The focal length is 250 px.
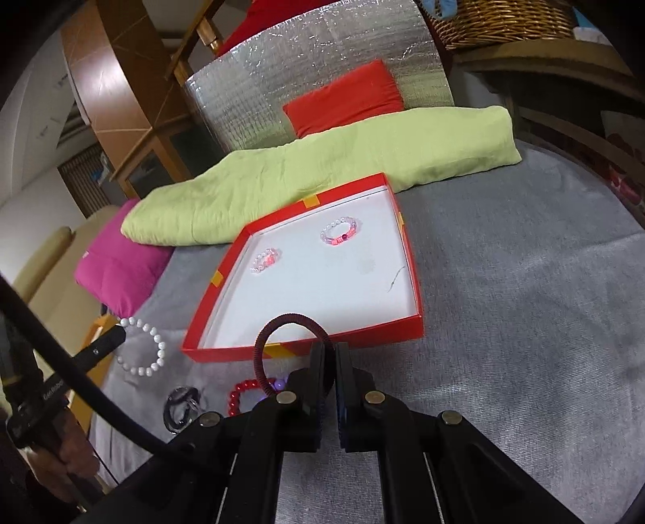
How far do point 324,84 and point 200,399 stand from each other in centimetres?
98.3

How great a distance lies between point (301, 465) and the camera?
14.4cm

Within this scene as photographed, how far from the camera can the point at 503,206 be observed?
24.6 centimetres

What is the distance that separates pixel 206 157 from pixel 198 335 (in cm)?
97.0

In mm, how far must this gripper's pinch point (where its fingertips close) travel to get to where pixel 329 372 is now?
13

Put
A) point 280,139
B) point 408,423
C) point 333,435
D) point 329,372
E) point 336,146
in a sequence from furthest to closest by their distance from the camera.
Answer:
point 280,139 → point 336,146 → point 333,435 → point 329,372 → point 408,423

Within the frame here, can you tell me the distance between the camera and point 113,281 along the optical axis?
1.547ft

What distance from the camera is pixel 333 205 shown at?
1.257ft

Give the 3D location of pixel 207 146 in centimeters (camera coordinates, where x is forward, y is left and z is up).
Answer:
(90.9, 54.6, 62.6)

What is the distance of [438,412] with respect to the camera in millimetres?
136

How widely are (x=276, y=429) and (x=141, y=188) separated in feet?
4.22

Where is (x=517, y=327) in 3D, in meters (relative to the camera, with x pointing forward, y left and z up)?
(0.149, -0.150, -0.035)

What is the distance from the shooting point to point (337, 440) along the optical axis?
5.88 inches

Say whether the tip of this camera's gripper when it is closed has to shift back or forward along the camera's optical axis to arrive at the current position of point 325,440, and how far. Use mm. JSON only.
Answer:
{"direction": "forward", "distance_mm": 23}

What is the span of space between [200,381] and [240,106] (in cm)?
101.2

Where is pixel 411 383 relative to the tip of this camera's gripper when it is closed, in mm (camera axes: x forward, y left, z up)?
(30, -60, -35)

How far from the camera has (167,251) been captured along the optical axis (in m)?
0.56

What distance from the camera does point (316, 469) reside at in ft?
0.45

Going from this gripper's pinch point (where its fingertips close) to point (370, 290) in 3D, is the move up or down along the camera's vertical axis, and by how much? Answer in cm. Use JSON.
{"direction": "up", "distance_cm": 3.0}

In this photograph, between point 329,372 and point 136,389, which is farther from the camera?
point 136,389

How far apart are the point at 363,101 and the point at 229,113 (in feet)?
1.84

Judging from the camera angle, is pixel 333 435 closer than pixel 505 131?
Yes

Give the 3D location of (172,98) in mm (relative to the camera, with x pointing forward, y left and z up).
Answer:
(714, 697, 836)

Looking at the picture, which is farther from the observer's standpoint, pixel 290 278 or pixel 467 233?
pixel 290 278

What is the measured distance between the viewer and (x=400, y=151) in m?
0.34

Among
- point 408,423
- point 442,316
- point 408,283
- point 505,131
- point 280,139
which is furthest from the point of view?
point 280,139

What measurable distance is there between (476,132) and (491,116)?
0.148ft
